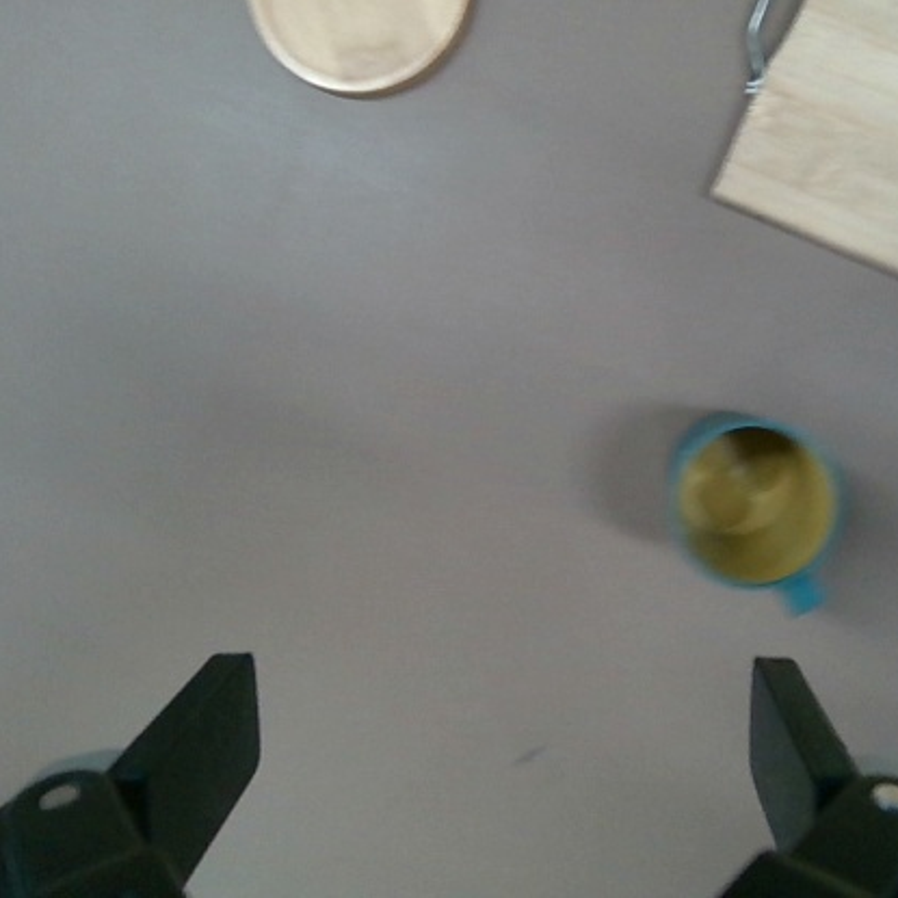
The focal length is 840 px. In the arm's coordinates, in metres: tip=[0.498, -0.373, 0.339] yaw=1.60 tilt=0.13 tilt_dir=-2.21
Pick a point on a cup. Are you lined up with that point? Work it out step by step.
Cup: pixel (756, 505)
Spot straight below the gripper: (598, 483)
Offset right in the picture: about 0.095 m
Offset up in the picture: about -0.014 m
Picture right, in the arm's axes = (cos(yaw), sin(yaw)) = (cos(1.60), sin(1.60)) = (-0.029, 1.000)
Picture up, in the arm's axes = (-sin(yaw), cos(yaw)) = (-1.000, -0.029)
Move = offset right * picture right + offset up * picture up = 0.095 * (-0.029, 1.000) + (-0.014) * (-1.000, -0.029) = (0.011, 0.095) m
Target = tip + move = (0.498, -0.373) + (0.011, 0.095) = (0.509, -0.278) m
Distance to move = sqrt(0.011^2 + 0.095^2) = 0.096 m
Lined up (within 0.02 m)? 0.096 >= 0.02, so no
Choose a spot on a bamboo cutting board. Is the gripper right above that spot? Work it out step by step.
Bamboo cutting board: pixel (877, 117)
Spot straight below the gripper: (598, 483)
Offset right in the picture: about 0.163 m
Offset up in the picture: about 0.206 m
Picture right, in the arm's axes = (cos(yaw), sin(yaw)) = (cos(1.60), sin(1.60)) = (-0.029, 1.000)
Picture up, in the arm's axes = (-sin(yaw), cos(yaw)) = (-1.000, -0.029)
Move = offset right * picture right + offset up * picture up = 0.163 * (-0.029, 1.000) + 0.206 * (-1.000, -0.029) = (-0.211, 0.157) m
Target = tip + move = (0.498, -0.373) + (-0.211, 0.157) = (0.287, -0.216) m
Distance to move = sqrt((-0.211)^2 + 0.157^2) = 0.263 m
Lined up (within 0.02 m)? 0.263 >= 0.02, so no
